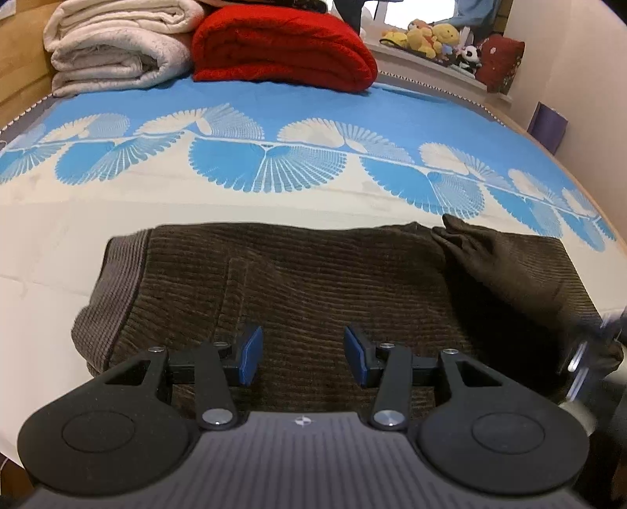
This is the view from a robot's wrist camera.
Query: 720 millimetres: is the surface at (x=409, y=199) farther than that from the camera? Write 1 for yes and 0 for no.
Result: 0
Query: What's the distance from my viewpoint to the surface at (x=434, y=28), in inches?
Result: 44.5 inches
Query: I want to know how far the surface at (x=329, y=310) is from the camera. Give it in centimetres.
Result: 26.2 centimetres
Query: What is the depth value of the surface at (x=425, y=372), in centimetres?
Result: 9.2 centimetres
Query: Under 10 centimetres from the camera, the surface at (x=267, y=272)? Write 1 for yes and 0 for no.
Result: 0
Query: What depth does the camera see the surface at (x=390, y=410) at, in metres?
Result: 0.063 metres
